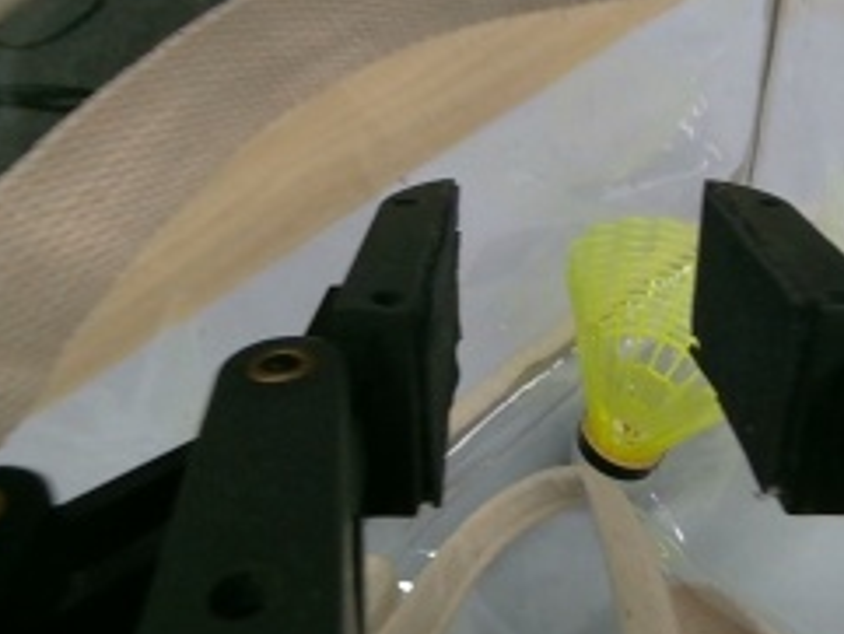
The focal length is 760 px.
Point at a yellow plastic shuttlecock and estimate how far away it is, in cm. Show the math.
Position in the image: (649, 394)
Edges: (633, 218), (654, 466)
Apparent size = √((654 − 633)² + (466 − 218)²) = 249 px
True size ≈ 6.9 cm
Depth = focal length × true size ÷ apparent size = 760 × 6.9 ÷ 249 = 21.1 cm
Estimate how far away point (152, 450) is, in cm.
25.8
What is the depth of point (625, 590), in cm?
13.6
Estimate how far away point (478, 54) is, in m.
0.331
